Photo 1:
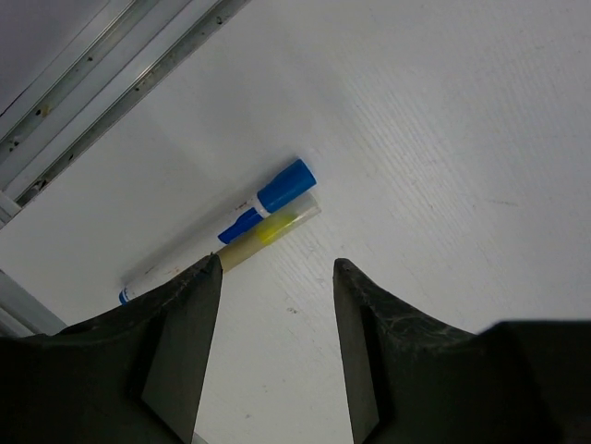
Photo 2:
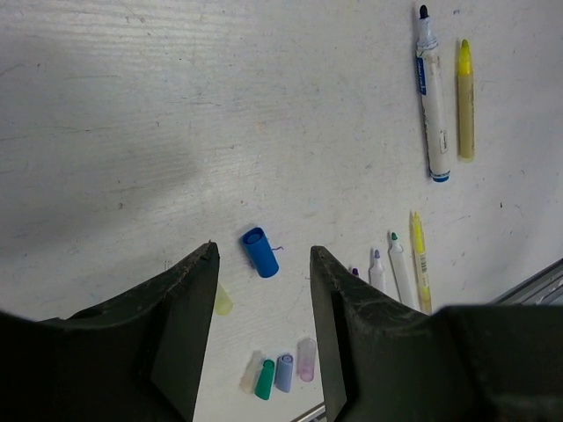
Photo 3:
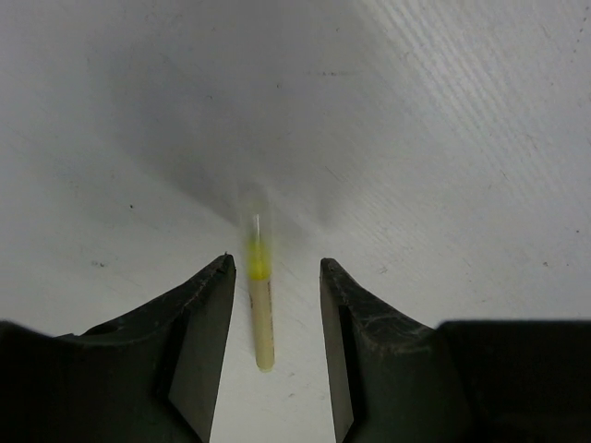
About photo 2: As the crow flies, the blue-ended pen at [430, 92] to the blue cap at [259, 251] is 17 cm.
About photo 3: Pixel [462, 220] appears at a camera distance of 16 cm.
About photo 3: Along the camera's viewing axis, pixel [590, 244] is 16 cm out.
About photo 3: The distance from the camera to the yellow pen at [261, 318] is 19 cm.
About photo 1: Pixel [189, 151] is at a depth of 20 cm.
